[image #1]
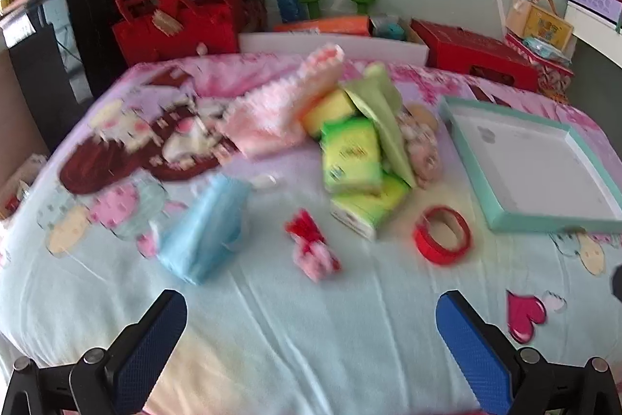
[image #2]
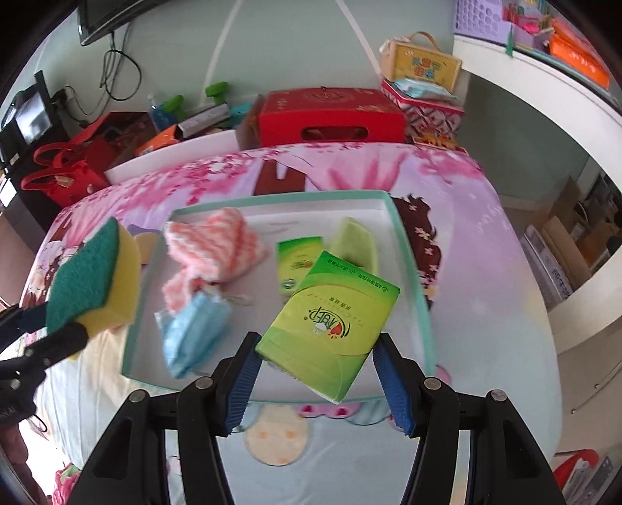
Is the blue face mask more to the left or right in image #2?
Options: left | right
left

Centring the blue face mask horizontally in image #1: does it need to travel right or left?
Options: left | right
right

